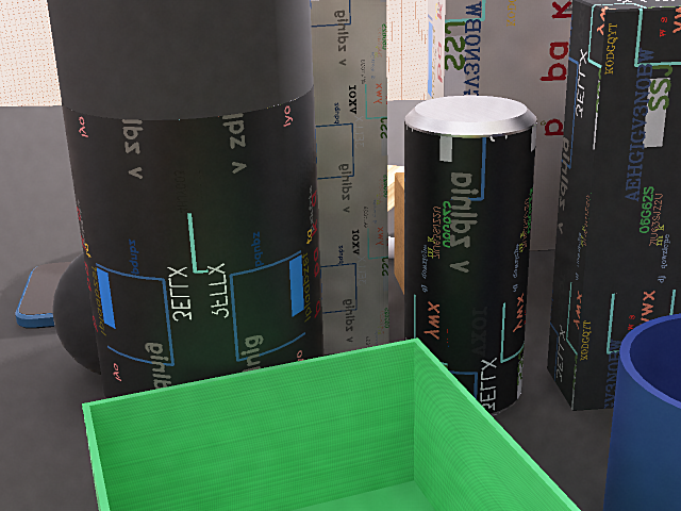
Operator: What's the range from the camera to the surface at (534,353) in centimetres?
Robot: approximately 45.7 centimetres
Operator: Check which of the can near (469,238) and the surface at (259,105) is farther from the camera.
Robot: the can near (469,238)
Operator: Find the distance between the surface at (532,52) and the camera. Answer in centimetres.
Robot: approximately 52.8 centimetres
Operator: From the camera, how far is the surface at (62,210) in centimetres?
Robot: approximately 67.3 centimetres
